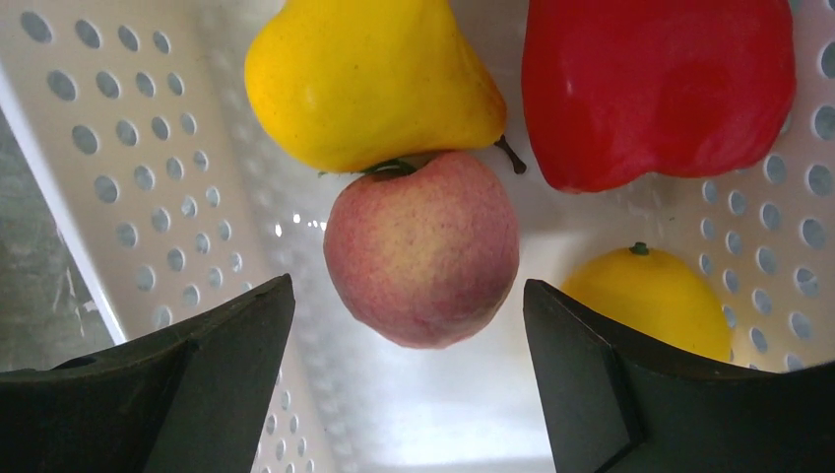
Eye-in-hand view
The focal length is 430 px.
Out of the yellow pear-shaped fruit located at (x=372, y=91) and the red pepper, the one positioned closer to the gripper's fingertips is the yellow pear-shaped fruit.
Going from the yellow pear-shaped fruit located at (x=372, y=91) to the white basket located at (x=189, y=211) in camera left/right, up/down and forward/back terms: 74 millimetres to the left, 31 millimetres down and 43 millimetres forward.
